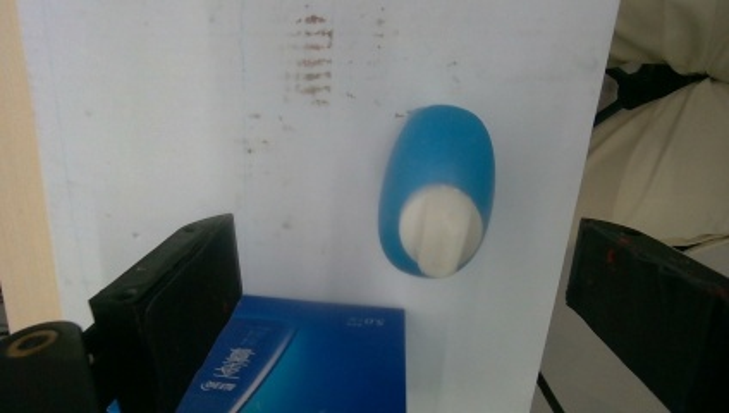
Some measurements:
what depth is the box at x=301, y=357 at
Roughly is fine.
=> 283 millimeters from the camera.
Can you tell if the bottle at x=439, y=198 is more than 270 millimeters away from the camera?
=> no
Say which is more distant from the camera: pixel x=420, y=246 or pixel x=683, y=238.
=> Pixel x=683, y=238 sits farther back.
